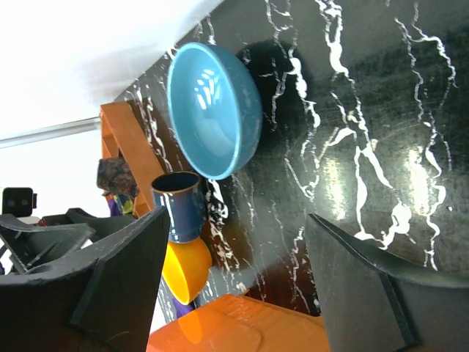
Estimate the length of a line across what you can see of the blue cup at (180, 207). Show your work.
Actual size ≈ 9.4 cm
Opposite edges: (174, 172), (186, 242)
Apparent size = √((186 - 174)² + (242 - 172)²) = 71 px
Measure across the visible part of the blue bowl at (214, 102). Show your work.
Actual size ≈ 10.6 cm
Opposite edges: (207, 45), (223, 178)
Apparent size = √((223 - 207)² + (178 - 45)²) = 134 px
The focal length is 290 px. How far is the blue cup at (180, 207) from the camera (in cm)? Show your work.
Depth = focal length · actual size / apparent size = 290 · 9.4 / 71 = 38.4 cm
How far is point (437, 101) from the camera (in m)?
0.144
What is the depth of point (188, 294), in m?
0.387
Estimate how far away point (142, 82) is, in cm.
44.9
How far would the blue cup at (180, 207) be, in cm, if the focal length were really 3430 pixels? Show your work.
Depth = focal length · actual size / apparent size = 3430 · 9.4 / 71 = 454.1 cm
